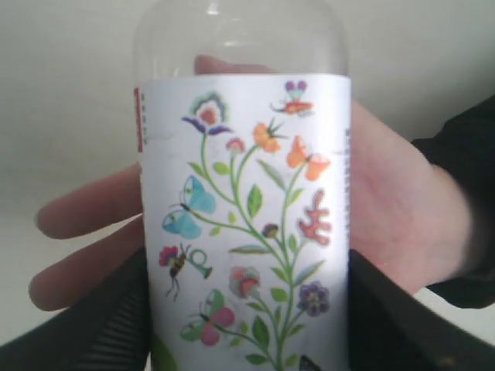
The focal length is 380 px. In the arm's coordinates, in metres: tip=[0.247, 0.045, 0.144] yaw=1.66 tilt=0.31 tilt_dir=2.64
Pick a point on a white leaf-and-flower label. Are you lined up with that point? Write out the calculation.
White leaf-and-flower label: pixel (248, 223)
Spot straight below the gripper: (251, 277)
Offset right in the picture ≈ -0.007 m
Offset up in the picture ≈ 0.024 m
Picture right, in the arm's axes = (cos(yaw), sin(yaw)) = (cos(1.66), sin(1.66)) = (-0.089, 0.996)
Picture up, in the arm's axes = (-sin(yaw), cos(yaw)) = (-0.996, -0.089)
Move = offset right × picture right + offset up × picture up = -0.007 × (-0.089, 0.996) + 0.024 × (-0.996, -0.089) = (-0.023, -0.009) m
Goal = tip + move = (0.247, 0.045) + (-0.023, -0.009) = (0.224, 0.036) m
Length of the move = √((-0.023)² + (-0.009)²) = 0.025 m
Lined up (within 0.02 m)? 0.025 ≥ 0.02, so no
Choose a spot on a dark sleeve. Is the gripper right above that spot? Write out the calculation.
Dark sleeve: pixel (465, 192)
Spot straight below the gripper: (251, 277)
Offset right in the picture ≈ 0.107 m
Offset up in the picture ≈ 0.020 m
Picture right, in the arm's axes = (cos(yaw), sin(yaw)) = (cos(1.66), sin(1.66)) = (-0.089, 0.996)
Picture up, in the arm's axes = (-sin(yaw), cos(yaw)) = (-0.996, -0.089)
Move = offset right × picture right + offset up × picture up = 0.107 × (-0.089, 0.996) + 0.020 × (-0.996, -0.089) = (-0.029, 0.105) m
Goal = tip + move = (0.247, 0.045) + (-0.029, 0.105) = (0.218, 0.150) m
Length of the move = √((-0.029)² + 0.105²) = 0.109 m
Lined up (within 0.02 m)? 0.109 ≥ 0.02, so no
